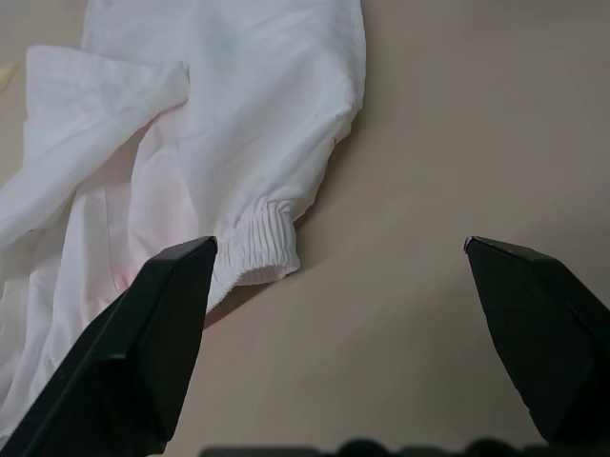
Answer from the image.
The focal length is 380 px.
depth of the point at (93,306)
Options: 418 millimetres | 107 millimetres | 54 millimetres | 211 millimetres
211 millimetres

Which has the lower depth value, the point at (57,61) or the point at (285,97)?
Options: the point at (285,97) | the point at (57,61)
the point at (285,97)

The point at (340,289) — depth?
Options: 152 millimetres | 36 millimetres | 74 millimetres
152 millimetres

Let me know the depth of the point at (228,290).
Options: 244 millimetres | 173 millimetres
173 millimetres

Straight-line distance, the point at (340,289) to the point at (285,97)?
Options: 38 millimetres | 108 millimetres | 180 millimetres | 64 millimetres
108 millimetres

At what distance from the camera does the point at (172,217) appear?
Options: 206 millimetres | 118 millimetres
206 millimetres

